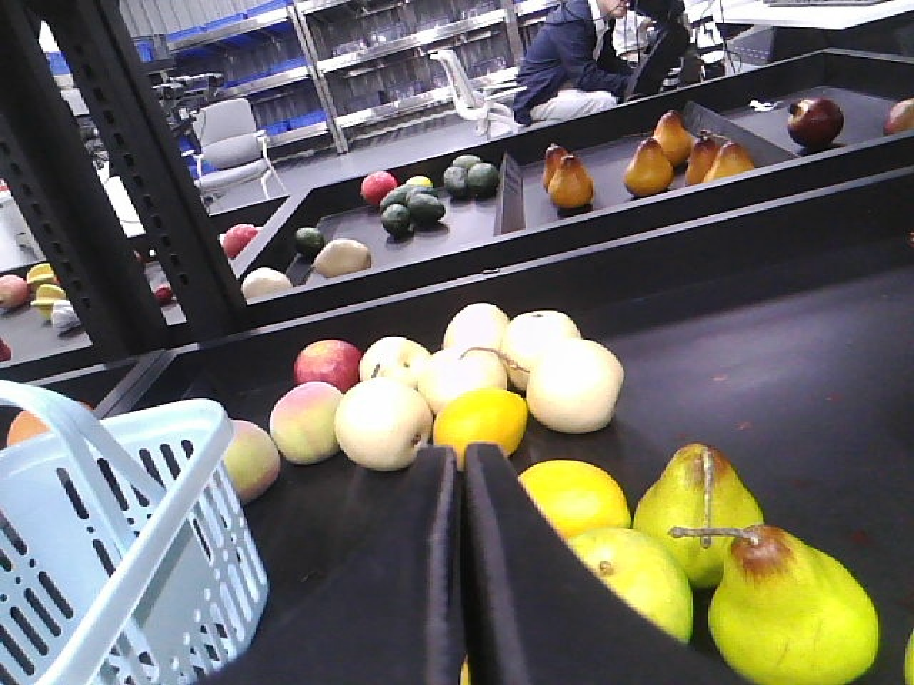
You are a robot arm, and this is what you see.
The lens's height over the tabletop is 0.356m.
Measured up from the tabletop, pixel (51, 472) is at 0.128m.
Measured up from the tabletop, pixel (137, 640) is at 0.115m.
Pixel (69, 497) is 0.104m above the tabletop.
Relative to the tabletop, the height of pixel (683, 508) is 0.066m.
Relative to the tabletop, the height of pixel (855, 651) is 0.040m.
